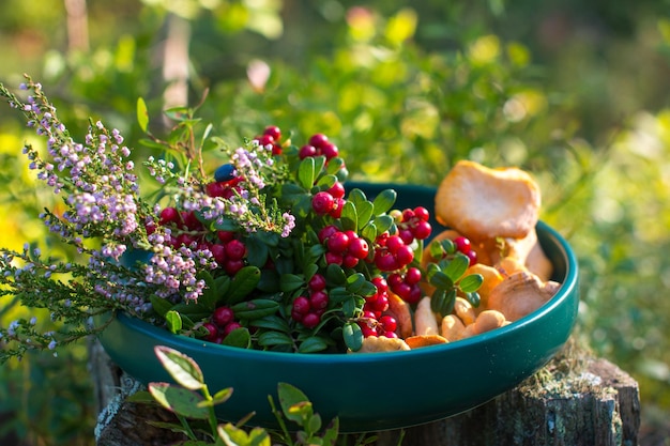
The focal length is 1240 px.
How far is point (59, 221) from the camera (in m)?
0.58
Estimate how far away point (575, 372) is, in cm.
69.5
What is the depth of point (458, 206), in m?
0.69
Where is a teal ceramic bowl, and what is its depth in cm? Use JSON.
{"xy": [370, 373], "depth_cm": 55.5}
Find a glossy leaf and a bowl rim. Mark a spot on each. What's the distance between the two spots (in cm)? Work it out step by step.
Glossy leaf: at (179, 400), depth ~ 55.4 cm
Bowl rim: at (372, 356), depth ~ 55.5 cm
Gap across the image ~ 8.9 cm
Depth gap = 55.5 - 55.4 = 0.1 cm
Distance = sqrt(gap across the image**2 + depth gap**2) = sqrt(8.9**2 + 0.1**2) = 8.9 cm
